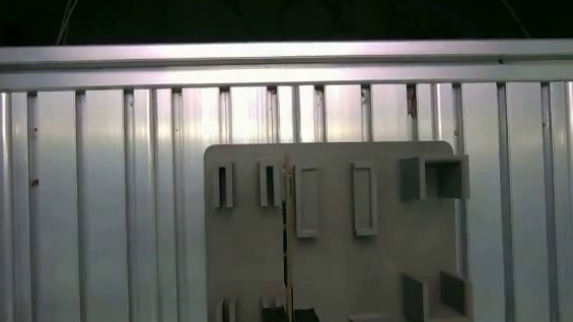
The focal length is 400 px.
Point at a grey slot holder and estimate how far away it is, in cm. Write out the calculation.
Pixel: (441, 304)
Edge pixels: (402, 301), (470, 297)
Apparent span = √((470 - 402)² + (301 - 297)²) = 68 px
Actual span ≈ 5.0 cm
Distance from the camera = focal length · actual span / apparent span = 400 · 5.0 / 68 = 29.4 cm
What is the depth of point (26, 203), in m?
0.327
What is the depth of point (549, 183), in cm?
34.5
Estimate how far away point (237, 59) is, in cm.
33.6
